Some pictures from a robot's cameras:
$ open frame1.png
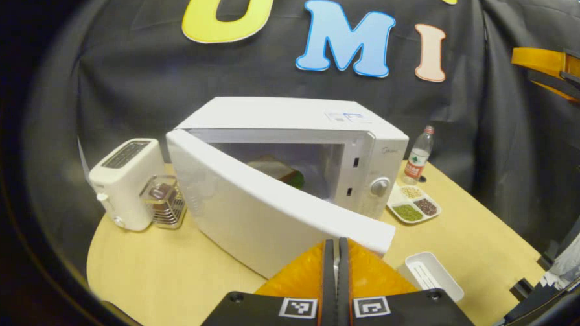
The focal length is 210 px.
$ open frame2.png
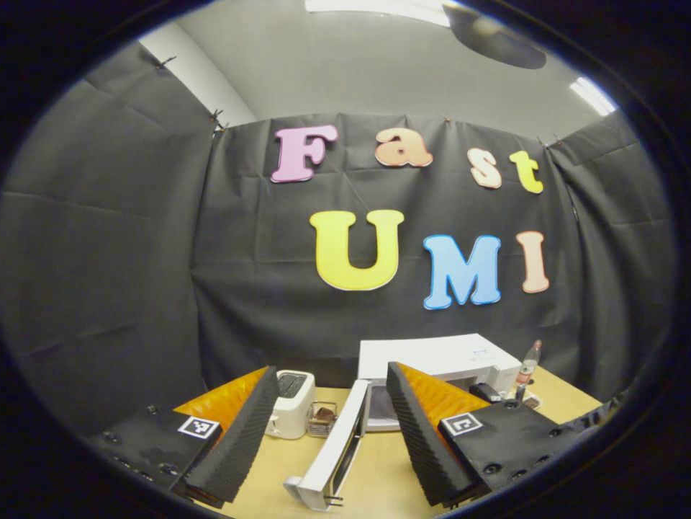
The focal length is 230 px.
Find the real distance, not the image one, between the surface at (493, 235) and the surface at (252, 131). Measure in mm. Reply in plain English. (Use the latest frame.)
A string stretched from the surface at (493, 235) to the surface at (252, 131) would measure 1284mm.
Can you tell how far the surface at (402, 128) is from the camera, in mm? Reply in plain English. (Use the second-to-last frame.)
From where the picture was taken, the surface at (402, 128) is about 777mm away.
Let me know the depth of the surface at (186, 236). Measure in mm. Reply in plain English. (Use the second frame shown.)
Measured from the camera, the surface at (186, 236) is 746mm away.
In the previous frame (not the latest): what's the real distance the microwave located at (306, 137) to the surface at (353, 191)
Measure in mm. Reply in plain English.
As the crow flies, the microwave located at (306, 137) to the surface at (353, 191) is 187mm.
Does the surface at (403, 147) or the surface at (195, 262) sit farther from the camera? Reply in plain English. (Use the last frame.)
Measured from the camera, the farther of the surface at (403, 147) and the surface at (195, 262) is the surface at (403, 147).
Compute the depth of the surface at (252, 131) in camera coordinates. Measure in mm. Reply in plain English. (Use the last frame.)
The depth of the surface at (252, 131) is 935mm.
